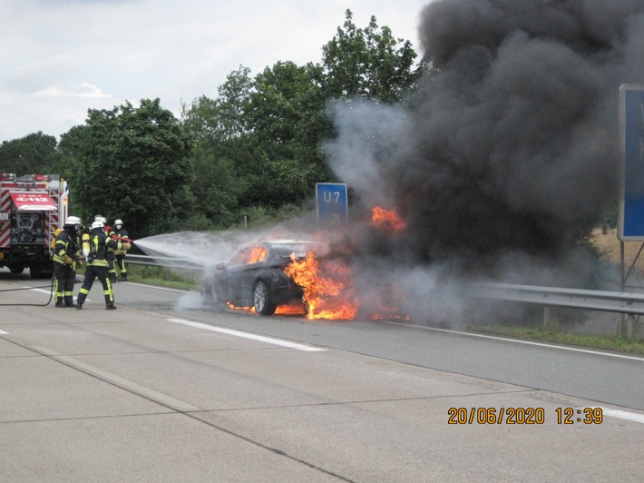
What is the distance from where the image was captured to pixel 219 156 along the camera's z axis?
66.7 meters

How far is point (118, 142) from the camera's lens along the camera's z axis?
33.8 meters

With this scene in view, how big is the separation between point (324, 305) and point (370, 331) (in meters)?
1.86

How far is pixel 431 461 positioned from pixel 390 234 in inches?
369

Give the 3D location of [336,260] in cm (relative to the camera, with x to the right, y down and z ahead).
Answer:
(25, 33, 1452)

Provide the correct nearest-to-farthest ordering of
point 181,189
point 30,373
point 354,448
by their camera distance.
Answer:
point 354,448 < point 30,373 < point 181,189

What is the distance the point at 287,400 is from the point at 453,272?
7396 mm

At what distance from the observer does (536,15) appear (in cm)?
1548

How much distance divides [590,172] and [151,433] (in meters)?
9.84

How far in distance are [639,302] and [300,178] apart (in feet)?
42.5

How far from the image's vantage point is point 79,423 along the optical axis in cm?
668

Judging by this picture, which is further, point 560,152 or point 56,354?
point 560,152

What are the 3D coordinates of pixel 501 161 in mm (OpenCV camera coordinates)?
(3170, -1421, 14633)

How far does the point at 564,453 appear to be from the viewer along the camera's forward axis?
5.93 metres

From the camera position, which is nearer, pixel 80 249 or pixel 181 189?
pixel 80 249

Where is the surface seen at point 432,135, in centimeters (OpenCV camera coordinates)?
(207, -198, 1552)

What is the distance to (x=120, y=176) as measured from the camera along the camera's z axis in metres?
33.6

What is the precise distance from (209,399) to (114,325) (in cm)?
641

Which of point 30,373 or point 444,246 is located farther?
point 444,246

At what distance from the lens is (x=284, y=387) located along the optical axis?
8.34 meters

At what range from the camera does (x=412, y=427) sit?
6.68m

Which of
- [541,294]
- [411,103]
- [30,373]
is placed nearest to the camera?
[30,373]

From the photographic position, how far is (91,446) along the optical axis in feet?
19.6
